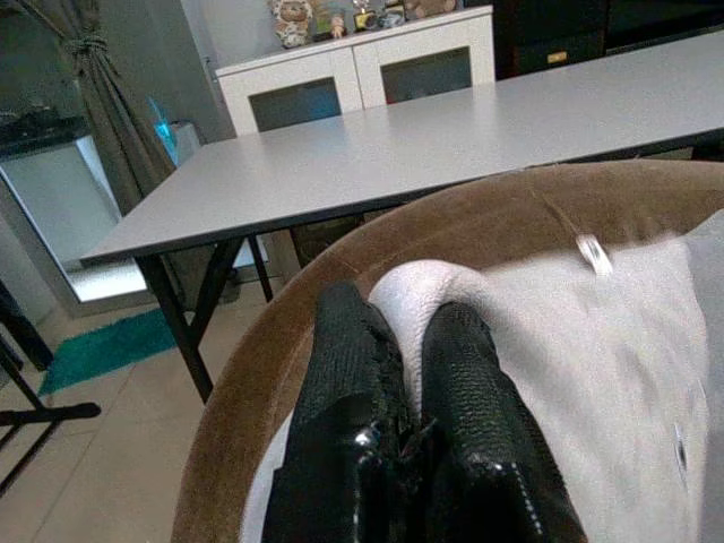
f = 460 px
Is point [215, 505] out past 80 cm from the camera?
no
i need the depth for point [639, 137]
61.1 cm
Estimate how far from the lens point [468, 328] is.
7.5 cm
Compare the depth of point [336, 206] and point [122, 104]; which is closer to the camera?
point [336, 206]
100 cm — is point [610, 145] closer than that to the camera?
yes
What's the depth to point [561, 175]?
53.9 cm
